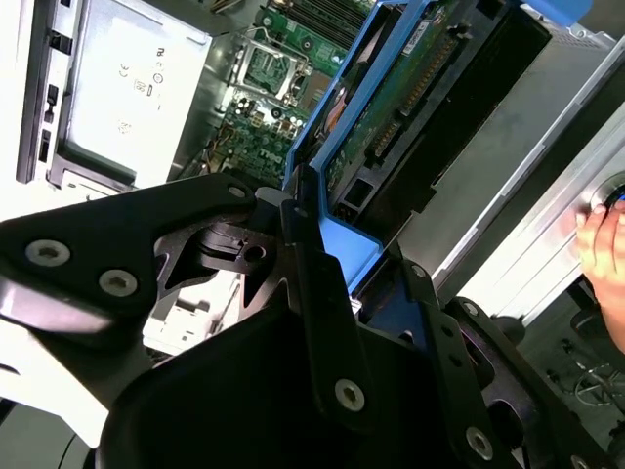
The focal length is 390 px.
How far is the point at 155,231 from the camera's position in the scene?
0.083 meters

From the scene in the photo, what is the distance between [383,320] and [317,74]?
32.9 centimetres

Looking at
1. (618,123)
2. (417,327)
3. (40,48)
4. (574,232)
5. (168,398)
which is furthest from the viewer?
(574,232)

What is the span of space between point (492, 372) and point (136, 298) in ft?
0.306

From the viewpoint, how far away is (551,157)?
27.1cm

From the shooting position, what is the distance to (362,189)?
13.6 centimetres

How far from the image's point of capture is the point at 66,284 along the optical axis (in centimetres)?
6.3

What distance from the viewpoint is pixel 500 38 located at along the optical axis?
0.112 metres

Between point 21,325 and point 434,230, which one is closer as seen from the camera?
point 21,325

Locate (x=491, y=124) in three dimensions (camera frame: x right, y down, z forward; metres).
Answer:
(0.182, -0.109, 0.386)

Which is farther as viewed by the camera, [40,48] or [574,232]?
[574,232]

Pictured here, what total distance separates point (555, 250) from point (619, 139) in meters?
0.153

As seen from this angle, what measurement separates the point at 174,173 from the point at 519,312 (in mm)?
514

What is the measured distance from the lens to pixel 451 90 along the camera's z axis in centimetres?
11.9

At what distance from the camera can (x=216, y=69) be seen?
0.307 meters

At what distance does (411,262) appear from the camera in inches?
5.35

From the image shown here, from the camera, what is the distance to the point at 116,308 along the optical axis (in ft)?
0.209

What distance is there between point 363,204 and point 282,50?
0.975 ft

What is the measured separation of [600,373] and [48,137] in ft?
7.099

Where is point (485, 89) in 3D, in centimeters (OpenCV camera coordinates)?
(5.4, -4.4, 11.8)

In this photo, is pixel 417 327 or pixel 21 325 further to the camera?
pixel 417 327

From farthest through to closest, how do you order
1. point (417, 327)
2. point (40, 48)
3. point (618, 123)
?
point (618, 123) > point (40, 48) > point (417, 327)

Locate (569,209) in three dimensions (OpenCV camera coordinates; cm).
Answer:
(32.6, -2.9, 48.2)
